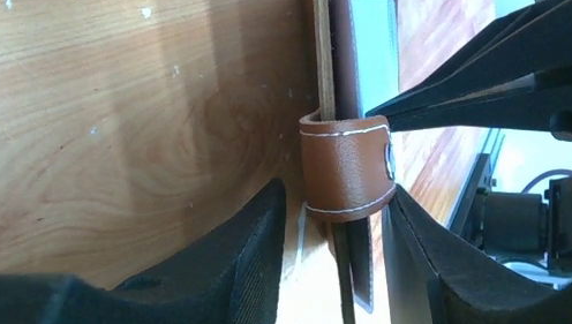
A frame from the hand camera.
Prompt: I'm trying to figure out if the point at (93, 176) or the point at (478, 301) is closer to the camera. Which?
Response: the point at (478, 301)

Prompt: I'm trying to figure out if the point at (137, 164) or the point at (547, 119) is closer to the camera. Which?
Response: the point at (137, 164)

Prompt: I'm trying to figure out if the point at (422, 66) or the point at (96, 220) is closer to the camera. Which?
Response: the point at (96, 220)

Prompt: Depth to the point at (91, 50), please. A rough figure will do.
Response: approximately 107 mm

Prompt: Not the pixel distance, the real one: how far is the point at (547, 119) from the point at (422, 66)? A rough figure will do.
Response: approximately 176 mm

